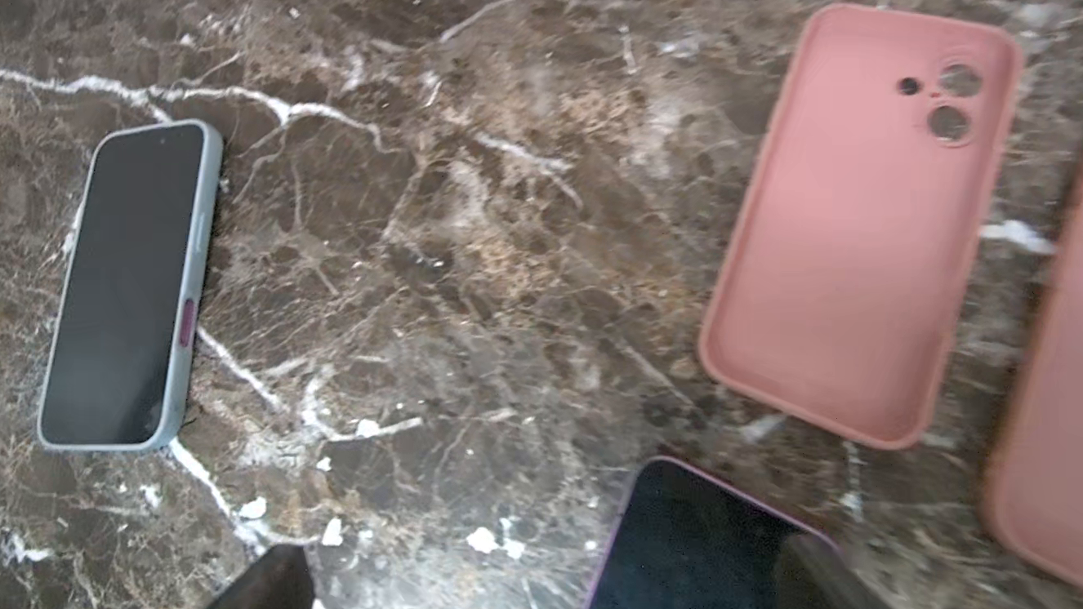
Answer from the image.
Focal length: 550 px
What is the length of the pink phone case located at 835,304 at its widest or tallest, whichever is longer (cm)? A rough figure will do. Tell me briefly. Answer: 16 cm or so.
